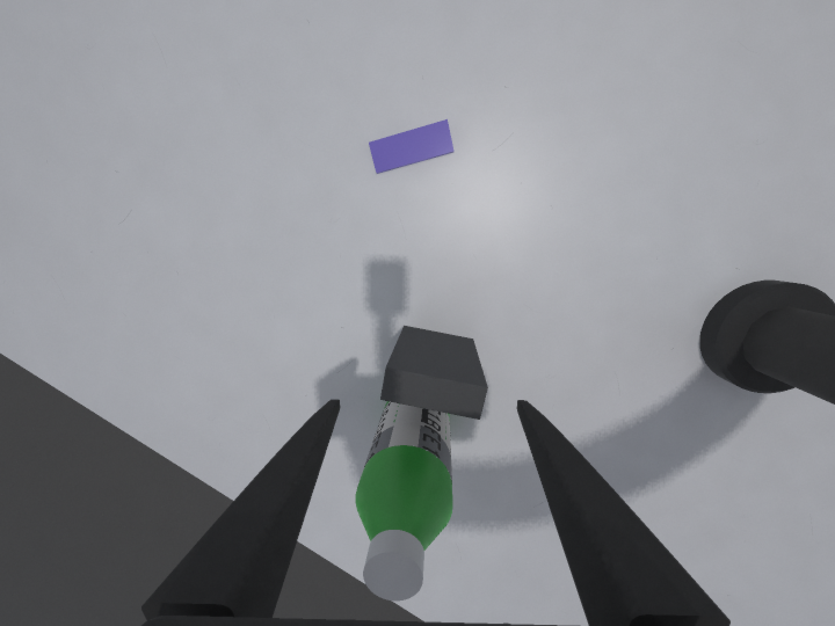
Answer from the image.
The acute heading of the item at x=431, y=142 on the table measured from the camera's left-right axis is 14 degrees.
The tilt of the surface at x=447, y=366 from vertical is 0 degrees.
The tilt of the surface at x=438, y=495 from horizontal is 60 degrees.
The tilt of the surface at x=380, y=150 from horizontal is 0 degrees.
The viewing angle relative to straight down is 13 degrees.
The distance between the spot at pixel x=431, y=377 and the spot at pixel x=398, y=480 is 6 cm.
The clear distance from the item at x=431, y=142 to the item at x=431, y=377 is 13 cm.
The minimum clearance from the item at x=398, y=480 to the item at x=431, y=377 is 3 cm.
